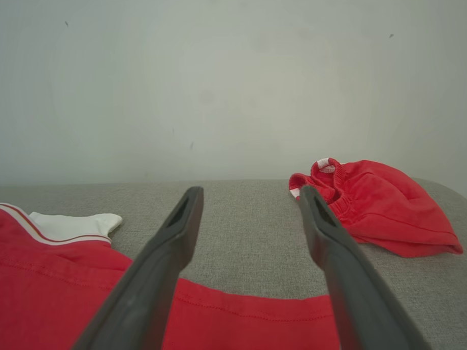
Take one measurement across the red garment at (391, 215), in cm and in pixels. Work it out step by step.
True size ~ 16.2 cm
Edge pixels: (317, 161), (441, 251)
Size in pixels = sqrt((441 - 317)**2 + (251 - 161)**2) = 153 px
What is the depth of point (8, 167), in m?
0.53
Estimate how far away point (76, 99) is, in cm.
45.9
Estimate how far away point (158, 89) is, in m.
0.45
